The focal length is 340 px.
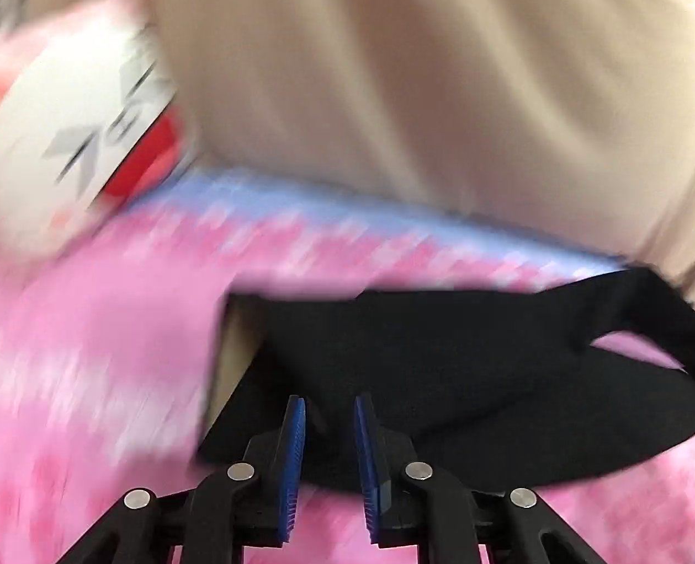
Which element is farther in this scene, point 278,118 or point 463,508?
point 278,118

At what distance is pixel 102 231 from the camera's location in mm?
368

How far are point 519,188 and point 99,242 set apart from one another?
628mm

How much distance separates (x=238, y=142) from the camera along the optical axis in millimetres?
508

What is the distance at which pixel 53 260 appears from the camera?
11.92 inches

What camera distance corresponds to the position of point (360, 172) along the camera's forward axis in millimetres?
537

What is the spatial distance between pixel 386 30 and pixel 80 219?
45.9cm

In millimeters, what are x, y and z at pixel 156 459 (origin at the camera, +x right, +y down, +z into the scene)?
(-125, 113, 174)

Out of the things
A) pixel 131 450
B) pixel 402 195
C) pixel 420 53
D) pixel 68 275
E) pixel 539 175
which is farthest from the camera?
pixel 402 195

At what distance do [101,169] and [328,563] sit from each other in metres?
0.472

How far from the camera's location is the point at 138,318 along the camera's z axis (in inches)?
10.57

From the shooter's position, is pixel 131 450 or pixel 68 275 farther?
pixel 68 275

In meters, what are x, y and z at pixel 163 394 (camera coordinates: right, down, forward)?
(-0.137, 0.081, 0.217)

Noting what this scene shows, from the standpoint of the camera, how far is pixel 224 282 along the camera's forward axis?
34.0cm

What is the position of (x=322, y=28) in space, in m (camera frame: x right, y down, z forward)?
(-0.028, -0.344, 0.362)

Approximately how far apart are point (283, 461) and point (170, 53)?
58.3cm

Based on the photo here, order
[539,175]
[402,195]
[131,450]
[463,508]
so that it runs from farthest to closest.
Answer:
[402,195] → [539,175] → [131,450] → [463,508]

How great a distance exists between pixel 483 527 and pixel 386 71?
485 millimetres

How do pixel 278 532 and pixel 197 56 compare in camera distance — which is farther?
pixel 197 56

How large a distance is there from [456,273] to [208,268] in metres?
0.321

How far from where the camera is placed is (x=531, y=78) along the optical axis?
35.5 centimetres

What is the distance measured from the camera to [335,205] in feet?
1.803

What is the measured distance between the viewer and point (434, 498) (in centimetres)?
6.1
